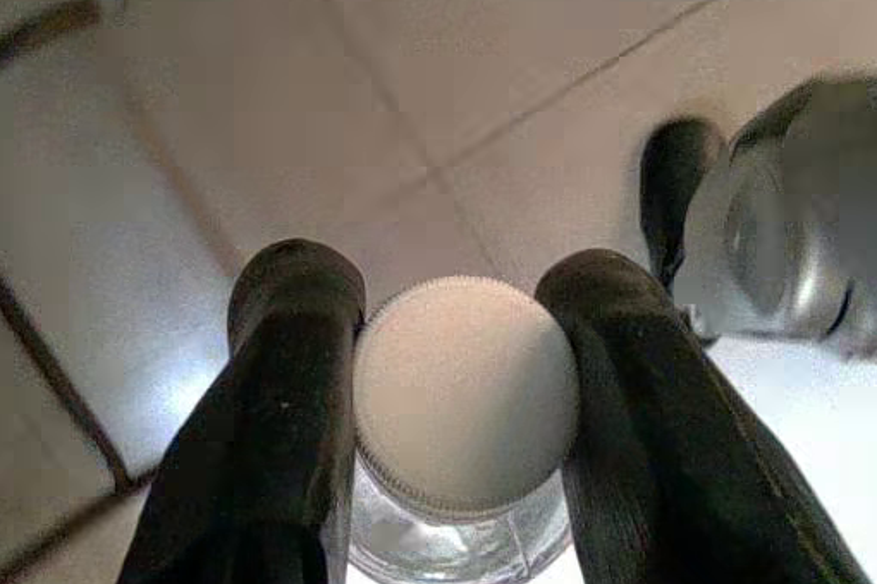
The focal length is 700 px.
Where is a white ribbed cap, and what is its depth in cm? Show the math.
Pixel: (465, 382)
Edge pixels: (466, 277), (466, 519)
Size in the image = 519 - 277 = 242 px
Physical size ≈ 2.8 cm
Distance from the camera = focal length × physical size / size in the image = 700 × 2.8 / 242 = 8.1 cm
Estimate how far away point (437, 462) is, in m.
0.078
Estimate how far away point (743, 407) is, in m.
0.065
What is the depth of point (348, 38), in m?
0.638
